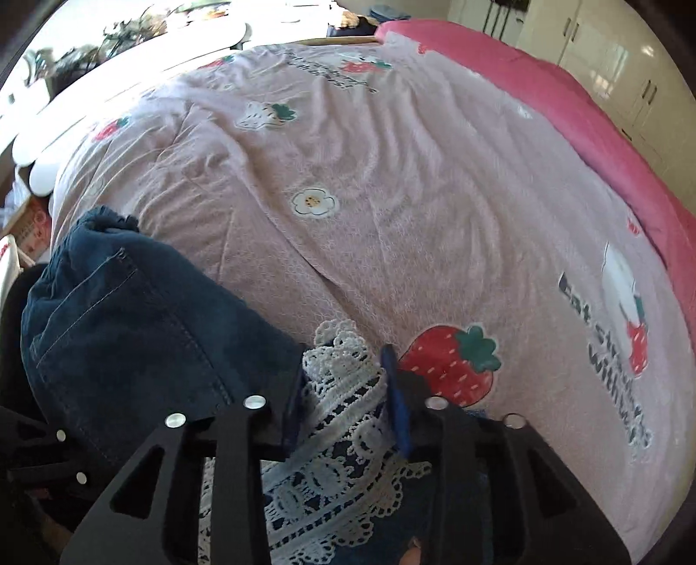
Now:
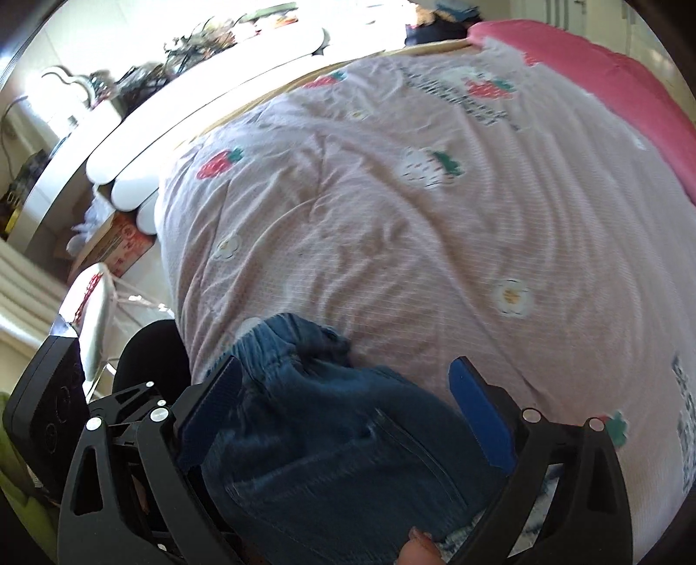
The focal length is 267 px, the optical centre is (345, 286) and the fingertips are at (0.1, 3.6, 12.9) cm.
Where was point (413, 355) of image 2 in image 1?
[200, 247]
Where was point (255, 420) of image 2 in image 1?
[61, 286]
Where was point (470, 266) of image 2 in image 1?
[274, 180]
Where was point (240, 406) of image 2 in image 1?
[54, 276]
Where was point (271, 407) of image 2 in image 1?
[71, 273]
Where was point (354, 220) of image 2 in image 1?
[187, 155]
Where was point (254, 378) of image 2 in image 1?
[65, 250]
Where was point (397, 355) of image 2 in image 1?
[187, 248]
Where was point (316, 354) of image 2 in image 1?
[110, 226]
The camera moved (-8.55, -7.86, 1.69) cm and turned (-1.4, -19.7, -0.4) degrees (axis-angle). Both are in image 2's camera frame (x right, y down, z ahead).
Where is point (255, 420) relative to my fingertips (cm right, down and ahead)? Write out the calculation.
In image 1: (61, 286)
Lens distortion: too large to triangulate
Depth ≈ 12.6 cm
Right of the camera ≈ -4.9 cm
Down from the camera ≈ 7.3 cm
From the fingertips = (right, down, depth) - fingertips = (-4.9, 7.3, 12.6) - (0.1, 3.6, 12.9) = (-5.0, 3.7, -0.3) cm
Between the fingers? no
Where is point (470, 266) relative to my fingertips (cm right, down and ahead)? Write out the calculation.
In image 1: (274, 180)
Lens distortion: too large to triangulate
Depth ≈ 19.4 cm
Right of the camera ≈ 9.9 cm
Down from the camera ≈ -1.6 cm
From the fingertips = (right, down, depth) - fingertips = (9.9, -1.6, 19.4) - (0.1, 3.6, 12.9) = (9.8, -5.2, 6.5) cm
Between the fingers? no
